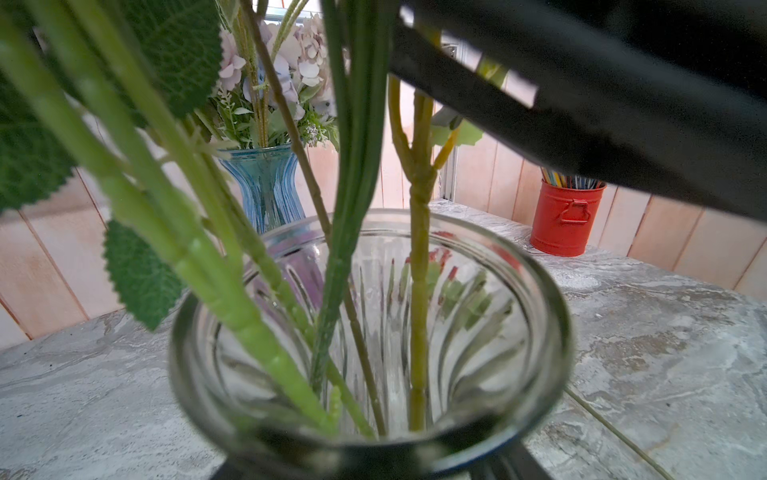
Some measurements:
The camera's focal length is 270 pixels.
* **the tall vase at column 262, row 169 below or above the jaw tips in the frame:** above
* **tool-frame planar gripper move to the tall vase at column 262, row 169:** 12 centimetres left, 3 centimetres up
